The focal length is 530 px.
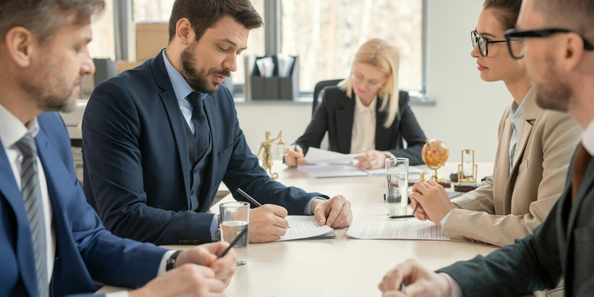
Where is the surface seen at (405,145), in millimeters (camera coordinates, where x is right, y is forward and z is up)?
(1100, 5418, 28)

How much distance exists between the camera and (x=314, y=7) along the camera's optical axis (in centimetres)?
534

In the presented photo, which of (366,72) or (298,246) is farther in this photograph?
(366,72)

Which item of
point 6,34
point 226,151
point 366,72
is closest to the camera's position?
point 6,34

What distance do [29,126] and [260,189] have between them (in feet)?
3.65

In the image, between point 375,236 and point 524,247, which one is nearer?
point 524,247

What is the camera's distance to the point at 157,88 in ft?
6.19

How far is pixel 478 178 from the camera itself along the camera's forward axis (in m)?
2.73

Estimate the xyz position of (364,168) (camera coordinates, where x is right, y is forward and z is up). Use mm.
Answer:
(365, 2877, -106)

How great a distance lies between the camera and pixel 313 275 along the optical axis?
1.27 metres

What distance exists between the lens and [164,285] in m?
1.03

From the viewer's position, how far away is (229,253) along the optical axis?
3.85ft

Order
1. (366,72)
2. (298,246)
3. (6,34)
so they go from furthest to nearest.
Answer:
1. (366,72)
2. (298,246)
3. (6,34)

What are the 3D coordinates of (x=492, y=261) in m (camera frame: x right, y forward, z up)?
(0.44, 1.19, -0.25)

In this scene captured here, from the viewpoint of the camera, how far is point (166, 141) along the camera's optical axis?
6.03ft

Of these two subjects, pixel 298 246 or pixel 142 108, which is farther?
pixel 142 108

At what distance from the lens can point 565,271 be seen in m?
0.99

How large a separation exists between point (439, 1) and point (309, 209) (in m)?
3.50

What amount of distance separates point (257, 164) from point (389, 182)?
658mm

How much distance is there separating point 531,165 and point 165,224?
110 cm

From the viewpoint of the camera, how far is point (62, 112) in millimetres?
1190

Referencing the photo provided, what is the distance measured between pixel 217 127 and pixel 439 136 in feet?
10.9

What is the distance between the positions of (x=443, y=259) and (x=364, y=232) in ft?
1.01
